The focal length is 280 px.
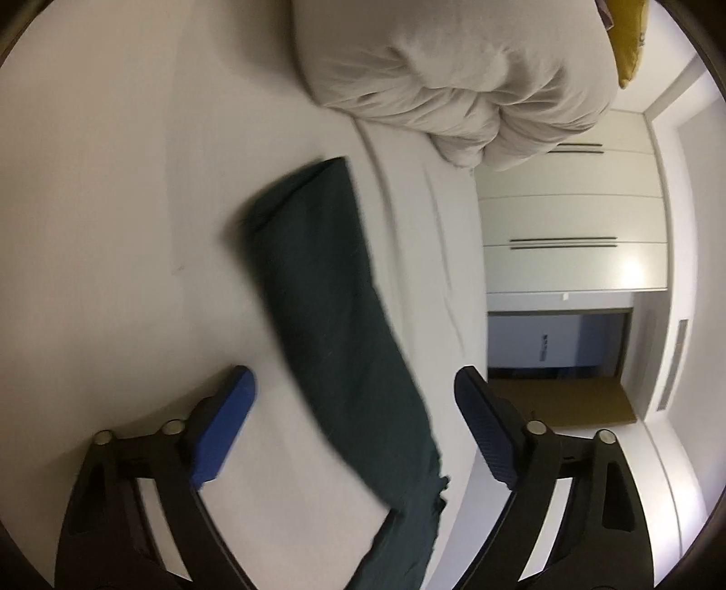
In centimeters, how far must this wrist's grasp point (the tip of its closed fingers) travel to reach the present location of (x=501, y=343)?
403.3

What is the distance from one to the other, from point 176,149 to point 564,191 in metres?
2.744

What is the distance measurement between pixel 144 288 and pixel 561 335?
4.233m

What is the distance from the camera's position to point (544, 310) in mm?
2622

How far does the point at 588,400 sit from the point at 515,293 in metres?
1.515

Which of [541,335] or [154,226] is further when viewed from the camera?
[541,335]

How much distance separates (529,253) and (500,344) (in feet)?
5.951

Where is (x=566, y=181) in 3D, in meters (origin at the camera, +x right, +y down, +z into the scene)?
(1.850, -0.998, 1.830)

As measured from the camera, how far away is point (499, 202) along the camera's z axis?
221.6 centimetres

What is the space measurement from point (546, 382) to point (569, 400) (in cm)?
46.0

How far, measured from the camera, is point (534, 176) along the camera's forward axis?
1.985 metres

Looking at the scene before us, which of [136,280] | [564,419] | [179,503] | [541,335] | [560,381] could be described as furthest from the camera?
[541,335]

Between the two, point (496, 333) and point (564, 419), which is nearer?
point (564, 419)

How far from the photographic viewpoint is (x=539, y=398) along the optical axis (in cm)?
243.7

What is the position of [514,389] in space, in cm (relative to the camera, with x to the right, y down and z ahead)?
(180.2, 110.2, 273.0)

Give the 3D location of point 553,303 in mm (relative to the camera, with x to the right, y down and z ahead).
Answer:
(2157, 111, 2547)

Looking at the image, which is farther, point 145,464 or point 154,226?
point 154,226

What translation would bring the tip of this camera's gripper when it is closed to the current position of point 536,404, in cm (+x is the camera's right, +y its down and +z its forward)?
(187.5, 112.8, 222.4)

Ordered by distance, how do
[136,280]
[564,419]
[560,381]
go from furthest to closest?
[560,381]
[564,419]
[136,280]

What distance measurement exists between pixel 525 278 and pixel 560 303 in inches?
29.80

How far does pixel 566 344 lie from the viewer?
309.7 centimetres

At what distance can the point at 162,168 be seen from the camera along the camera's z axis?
7.5cm

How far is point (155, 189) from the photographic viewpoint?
0.074 meters

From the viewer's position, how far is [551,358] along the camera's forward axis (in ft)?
10.605

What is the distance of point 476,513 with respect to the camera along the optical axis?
142.3 cm

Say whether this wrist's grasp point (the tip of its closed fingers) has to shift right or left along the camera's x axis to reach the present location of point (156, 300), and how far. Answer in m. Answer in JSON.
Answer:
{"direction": "left", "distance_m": 0.068}

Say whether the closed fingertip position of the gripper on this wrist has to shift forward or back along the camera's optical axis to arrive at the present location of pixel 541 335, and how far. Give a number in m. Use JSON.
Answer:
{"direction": "forward", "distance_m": 3.106}
